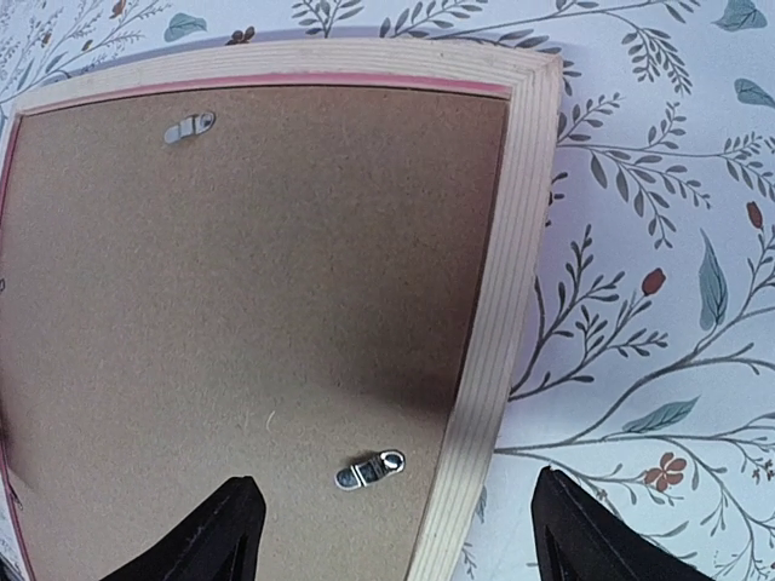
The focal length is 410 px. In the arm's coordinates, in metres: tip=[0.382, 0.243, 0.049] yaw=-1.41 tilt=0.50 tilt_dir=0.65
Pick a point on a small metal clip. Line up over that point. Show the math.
Small metal clip: pixel (389, 462)
Going straight down, the gripper lands at: (420, 452)
Error right in the picture ≈ -0.010 m
Error up in the picture ≈ -0.004 m
Picture right, in the arm's axes = (cos(yaw), sin(yaw)) = (cos(-1.41), sin(-1.41)) = (0.160, -0.987)
Picture up, in the arm's axes = (-sin(yaw), cos(yaw)) = (0.987, 0.160)
Move = error right × picture right + error up × picture up = -0.010 × (0.160, -0.987) + (-0.004) × (0.987, 0.160) = (-0.006, 0.009) m
Target = tip + move = (0.382, 0.243) + (-0.006, 0.009) = (0.376, 0.252) m
Length of the move = √((-0.006)² + 0.009²) = 0.011 m
Lined up already (within 0.02 m)? 0.011 < 0.02, so yes
